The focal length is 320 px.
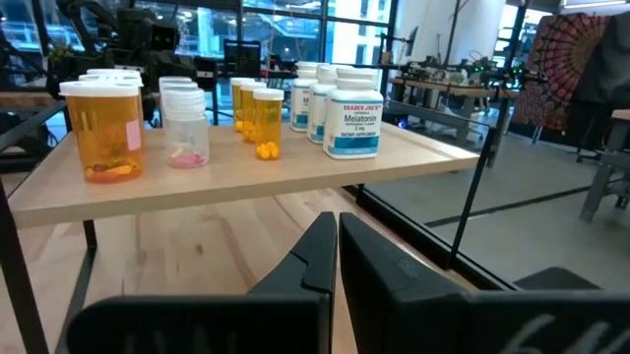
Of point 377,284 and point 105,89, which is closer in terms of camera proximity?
point 377,284

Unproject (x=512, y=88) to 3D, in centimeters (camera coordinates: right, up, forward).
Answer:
(207.3, 94.0, 331.7)

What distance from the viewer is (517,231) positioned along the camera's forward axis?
2170mm

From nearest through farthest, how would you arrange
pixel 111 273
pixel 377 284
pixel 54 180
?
pixel 377 284 → pixel 54 180 → pixel 111 273

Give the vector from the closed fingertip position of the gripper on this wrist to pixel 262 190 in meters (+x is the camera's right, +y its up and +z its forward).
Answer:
(-0.048, 0.010, 0.132)

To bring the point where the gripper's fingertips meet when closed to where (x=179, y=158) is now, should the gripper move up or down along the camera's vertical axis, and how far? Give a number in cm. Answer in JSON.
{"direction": "up", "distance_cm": 3.4}

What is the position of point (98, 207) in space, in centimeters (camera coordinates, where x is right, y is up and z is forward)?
(-13.3, -1.8, 19.8)

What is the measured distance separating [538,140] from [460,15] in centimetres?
198.4

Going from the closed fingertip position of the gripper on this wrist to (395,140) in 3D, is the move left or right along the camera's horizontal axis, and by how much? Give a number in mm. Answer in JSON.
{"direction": "right", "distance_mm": 89}

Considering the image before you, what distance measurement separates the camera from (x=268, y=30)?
382.8 cm

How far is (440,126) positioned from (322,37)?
184.7 cm

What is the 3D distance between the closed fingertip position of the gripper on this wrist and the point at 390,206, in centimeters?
40.9

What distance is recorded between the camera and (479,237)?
2.09 metres

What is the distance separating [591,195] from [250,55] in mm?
3457

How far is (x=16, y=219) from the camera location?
181 millimetres

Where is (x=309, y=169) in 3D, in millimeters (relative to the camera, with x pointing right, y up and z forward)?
(-3, 7, 274)

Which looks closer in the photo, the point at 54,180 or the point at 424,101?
the point at 54,180

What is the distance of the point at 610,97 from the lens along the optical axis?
3.55 meters

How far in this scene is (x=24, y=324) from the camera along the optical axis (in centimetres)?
20.1

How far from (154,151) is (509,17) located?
4.70m

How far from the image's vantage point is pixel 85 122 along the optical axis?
0.21 metres

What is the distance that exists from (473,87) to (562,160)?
4.960 feet

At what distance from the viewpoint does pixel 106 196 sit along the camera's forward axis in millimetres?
206

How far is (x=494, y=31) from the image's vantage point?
3.73 meters

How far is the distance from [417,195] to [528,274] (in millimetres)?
1091

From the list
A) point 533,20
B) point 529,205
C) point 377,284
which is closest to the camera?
point 377,284

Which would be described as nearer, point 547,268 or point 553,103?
point 547,268
